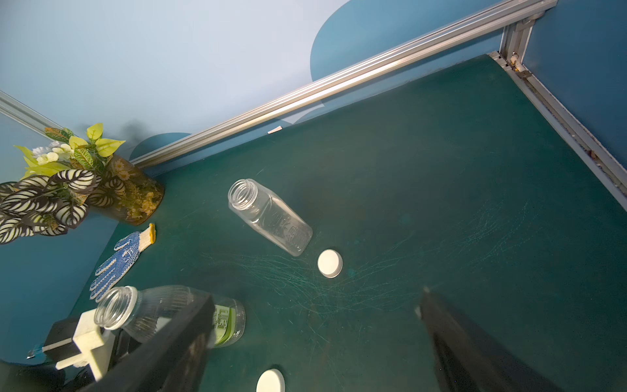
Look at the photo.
Euclidean the surface at (491,146)–the square bottle at (271,217) (centimetres)	37
the square bottle at (271,217) distance from lens (centimetres)	32
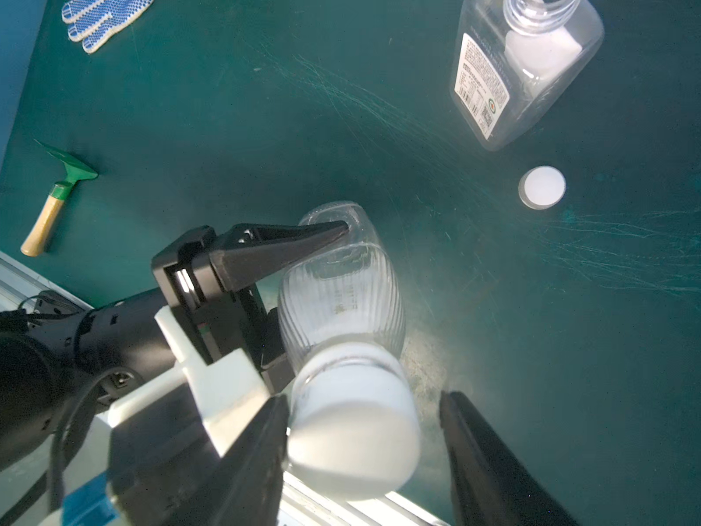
Euclidean the squat bottle at (525,73)–the surface at (390,39) (centimetres)	21
the squat bottle at (525,73) distance from lens (centimetres)	18
